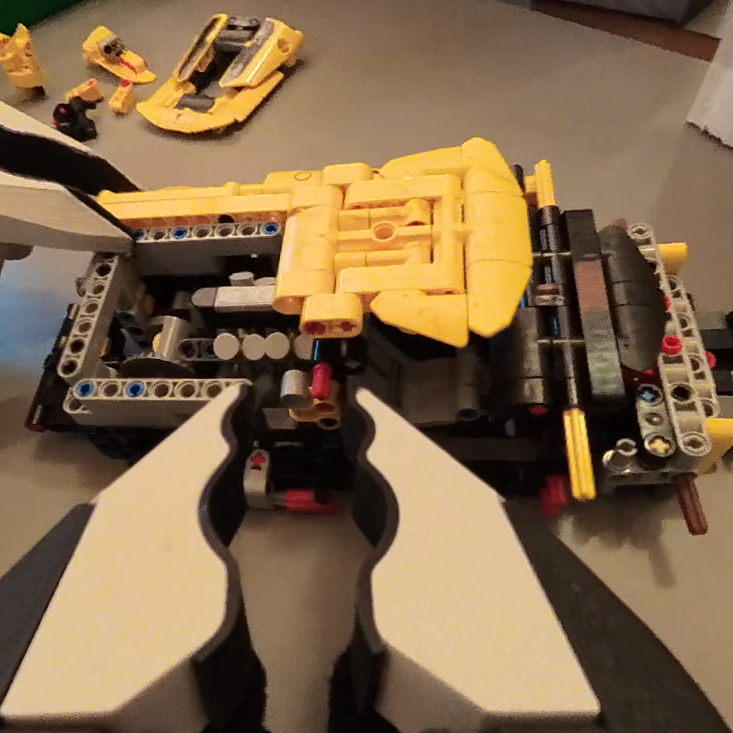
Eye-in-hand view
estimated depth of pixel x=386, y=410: 0.122 m
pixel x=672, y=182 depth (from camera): 0.261 m
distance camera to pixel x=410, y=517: 0.090 m
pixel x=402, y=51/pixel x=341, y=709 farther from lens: pixel x=402, y=51
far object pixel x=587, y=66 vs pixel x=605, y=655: pixel x=587, y=66
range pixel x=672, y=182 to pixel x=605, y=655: 0.241 m
